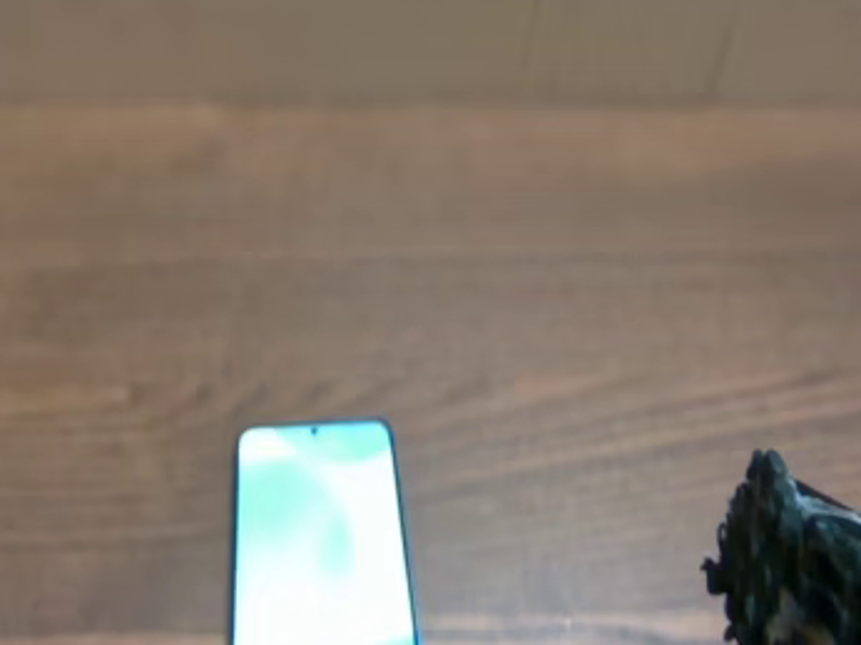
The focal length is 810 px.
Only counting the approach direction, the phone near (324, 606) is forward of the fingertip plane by 0.157 m.
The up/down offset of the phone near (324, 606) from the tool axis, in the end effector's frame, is 0.214 m down.
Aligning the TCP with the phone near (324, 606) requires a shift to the left.
